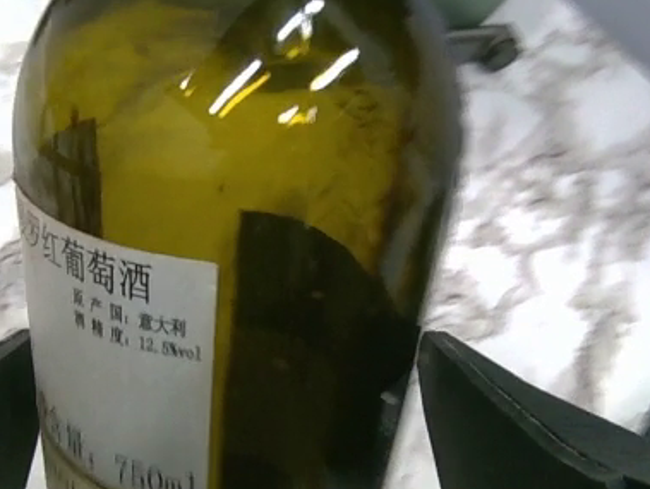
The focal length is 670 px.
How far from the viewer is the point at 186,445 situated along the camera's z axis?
94 millimetres

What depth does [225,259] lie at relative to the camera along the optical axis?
83 mm

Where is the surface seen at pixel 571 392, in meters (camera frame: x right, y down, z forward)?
(0.129, 0.078, 0.363)

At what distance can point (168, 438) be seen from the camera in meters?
0.093

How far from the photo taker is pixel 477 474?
11.1 cm

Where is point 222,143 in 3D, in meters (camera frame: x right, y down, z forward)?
(-0.012, -0.012, 0.079)

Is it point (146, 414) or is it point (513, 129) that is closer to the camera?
point (146, 414)

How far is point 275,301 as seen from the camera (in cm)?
8.8

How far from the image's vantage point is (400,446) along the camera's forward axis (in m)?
0.311

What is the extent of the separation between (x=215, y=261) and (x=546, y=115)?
1.370ft

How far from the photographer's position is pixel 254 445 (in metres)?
0.097

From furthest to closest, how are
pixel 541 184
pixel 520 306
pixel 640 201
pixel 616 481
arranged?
pixel 640 201, pixel 541 184, pixel 520 306, pixel 616 481

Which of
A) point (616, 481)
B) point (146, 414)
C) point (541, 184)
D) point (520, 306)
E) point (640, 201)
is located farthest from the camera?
point (640, 201)

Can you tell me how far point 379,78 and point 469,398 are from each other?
5.7 cm

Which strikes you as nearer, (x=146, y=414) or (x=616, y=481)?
(x=616, y=481)

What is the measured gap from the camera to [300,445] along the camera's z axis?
0.328ft

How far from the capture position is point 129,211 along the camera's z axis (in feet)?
0.264

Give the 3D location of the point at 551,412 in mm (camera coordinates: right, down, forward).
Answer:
(32, 24, 99)

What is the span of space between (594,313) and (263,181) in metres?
0.355

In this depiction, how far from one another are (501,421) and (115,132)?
0.068 m

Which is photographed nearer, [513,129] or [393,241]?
[393,241]

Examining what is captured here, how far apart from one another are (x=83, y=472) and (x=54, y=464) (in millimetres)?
12
